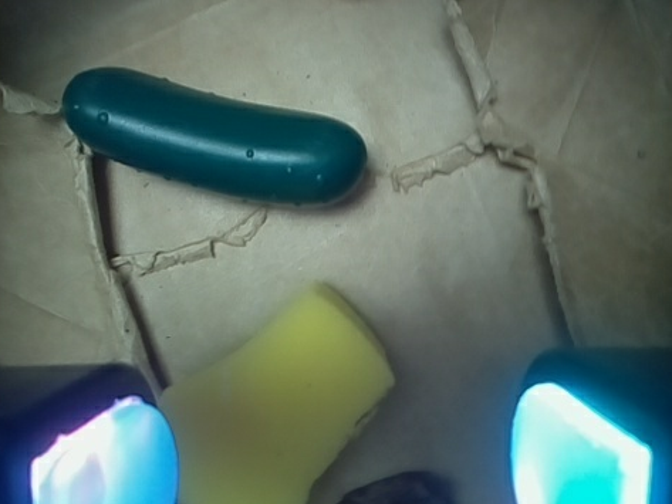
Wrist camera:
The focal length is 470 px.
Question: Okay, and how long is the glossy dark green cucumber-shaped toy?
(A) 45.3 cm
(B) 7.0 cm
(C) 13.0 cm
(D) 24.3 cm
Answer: B

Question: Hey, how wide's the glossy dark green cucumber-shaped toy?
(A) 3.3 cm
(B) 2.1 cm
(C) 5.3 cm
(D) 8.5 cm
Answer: B

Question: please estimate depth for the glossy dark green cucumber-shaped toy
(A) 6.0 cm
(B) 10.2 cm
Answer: B

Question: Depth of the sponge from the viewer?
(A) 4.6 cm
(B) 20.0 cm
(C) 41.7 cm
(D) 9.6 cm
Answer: D

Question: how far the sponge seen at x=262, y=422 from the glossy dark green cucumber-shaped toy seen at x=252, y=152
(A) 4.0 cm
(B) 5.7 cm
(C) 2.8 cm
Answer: B

